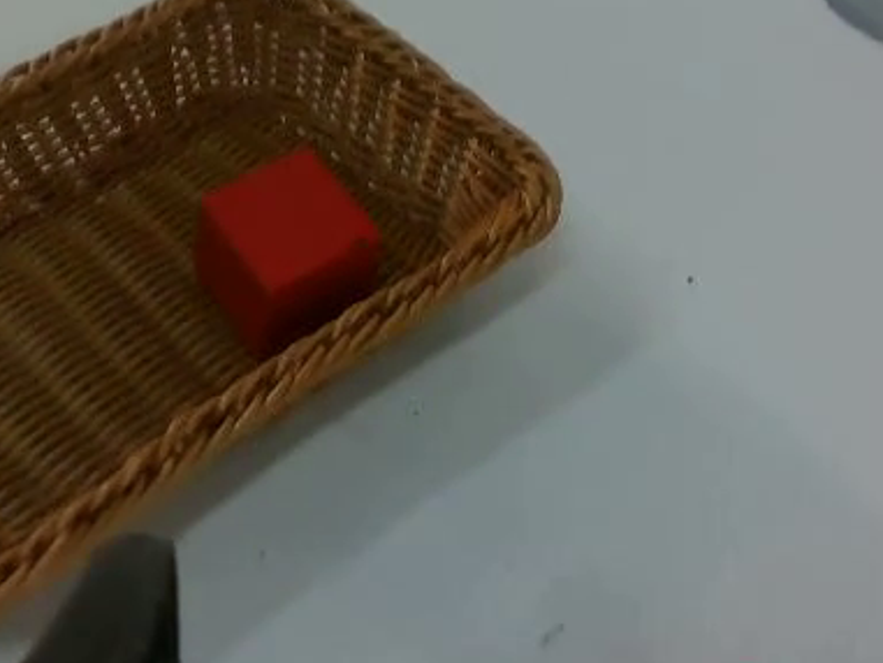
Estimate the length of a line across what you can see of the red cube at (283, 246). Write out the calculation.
True span ≈ 6.4 cm
Edge pixels: (213, 295), (350, 200)
Span in pixels = sqrt((350 - 213)^2 + (295 - 200)^2) = 167 px
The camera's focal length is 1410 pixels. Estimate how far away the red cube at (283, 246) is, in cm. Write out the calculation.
Distance from the camera = focal length * true span / span in pixels = 1410 * 6.4 / 167 = 54.0 cm
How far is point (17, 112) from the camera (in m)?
0.566
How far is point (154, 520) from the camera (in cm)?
50.5
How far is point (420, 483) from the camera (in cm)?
51.7
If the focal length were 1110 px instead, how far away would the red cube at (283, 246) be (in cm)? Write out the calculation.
Distance from the camera = focal length * true span / span in pixels = 1110 * 6.4 / 167 = 42.5 cm
